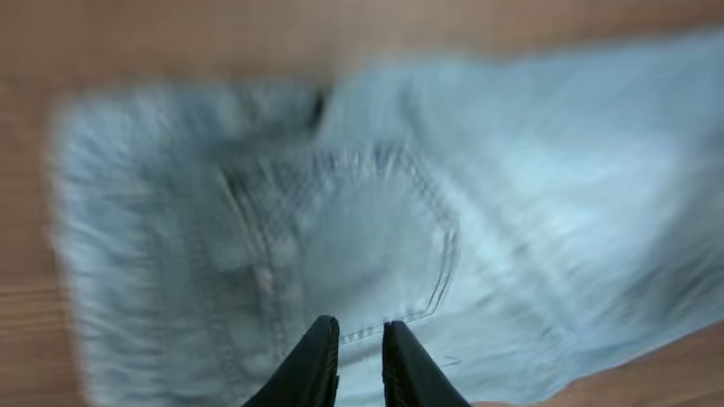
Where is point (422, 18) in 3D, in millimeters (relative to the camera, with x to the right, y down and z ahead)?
(36, -114, 223)

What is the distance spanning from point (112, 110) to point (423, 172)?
19.0 centimetres

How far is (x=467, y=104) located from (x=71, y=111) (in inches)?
9.29

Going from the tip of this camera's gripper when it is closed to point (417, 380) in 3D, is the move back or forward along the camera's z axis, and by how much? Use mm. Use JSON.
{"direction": "back", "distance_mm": 33}

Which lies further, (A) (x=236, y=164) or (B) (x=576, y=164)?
(B) (x=576, y=164)

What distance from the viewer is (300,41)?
217mm

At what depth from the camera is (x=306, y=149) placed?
22.9cm

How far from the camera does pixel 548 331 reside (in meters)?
0.281

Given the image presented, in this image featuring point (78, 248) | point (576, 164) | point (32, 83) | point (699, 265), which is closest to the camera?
point (32, 83)

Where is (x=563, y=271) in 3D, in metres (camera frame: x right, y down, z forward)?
(0.149, 0.050, 0.272)

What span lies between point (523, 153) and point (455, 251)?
8.1cm

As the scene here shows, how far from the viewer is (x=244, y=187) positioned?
9.00 inches

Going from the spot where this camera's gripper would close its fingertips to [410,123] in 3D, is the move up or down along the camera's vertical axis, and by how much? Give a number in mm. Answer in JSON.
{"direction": "up", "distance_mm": 85}

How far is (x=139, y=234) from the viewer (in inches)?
8.89

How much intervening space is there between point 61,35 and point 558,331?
379mm

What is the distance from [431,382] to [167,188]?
0.693ft

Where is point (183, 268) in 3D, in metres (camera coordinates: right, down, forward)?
(-0.115, 0.041, 0.233)

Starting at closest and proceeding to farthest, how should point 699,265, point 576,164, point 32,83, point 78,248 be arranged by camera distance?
point 32,83
point 78,248
point 576,164
point 699,265

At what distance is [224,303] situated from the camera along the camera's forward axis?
0.793 ft

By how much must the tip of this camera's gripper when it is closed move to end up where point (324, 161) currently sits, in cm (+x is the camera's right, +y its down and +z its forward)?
(-2.4, -6.1, 13.7)

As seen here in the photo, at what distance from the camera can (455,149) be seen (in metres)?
0.242

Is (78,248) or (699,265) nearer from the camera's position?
(78,248)

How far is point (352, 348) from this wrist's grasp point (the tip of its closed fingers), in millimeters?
177

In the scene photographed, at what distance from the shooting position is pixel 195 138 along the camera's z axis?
8.63 inches

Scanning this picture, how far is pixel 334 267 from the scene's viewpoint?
247 mm

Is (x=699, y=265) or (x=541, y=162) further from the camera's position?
(x=699, y=265)
